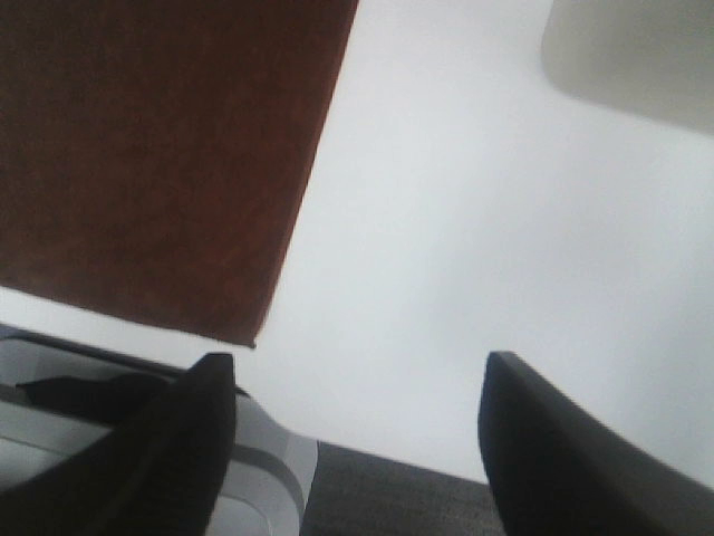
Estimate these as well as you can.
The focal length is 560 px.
Who's closer to the camera, the point at (624,485) or the point at (497,270)? Format: JSON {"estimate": "point at (624,485)"}
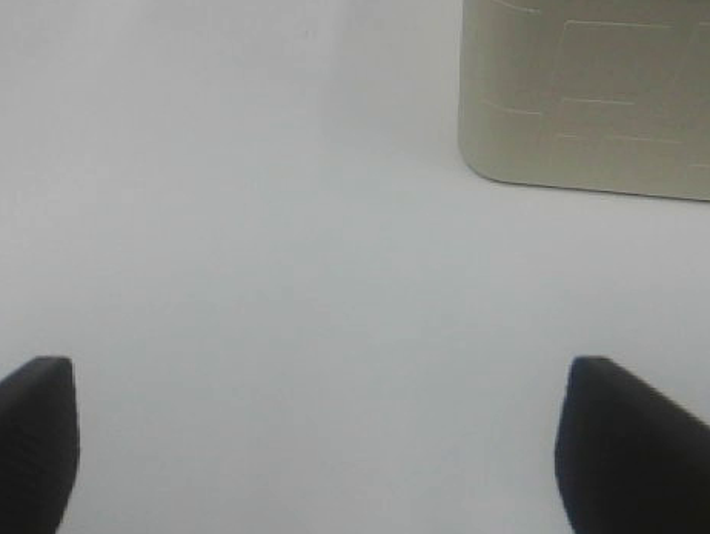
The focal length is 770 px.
Who's closer to the camera, the point at (6,226) or the point at (624,437)? Format: JSON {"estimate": "point at (624,437)"}
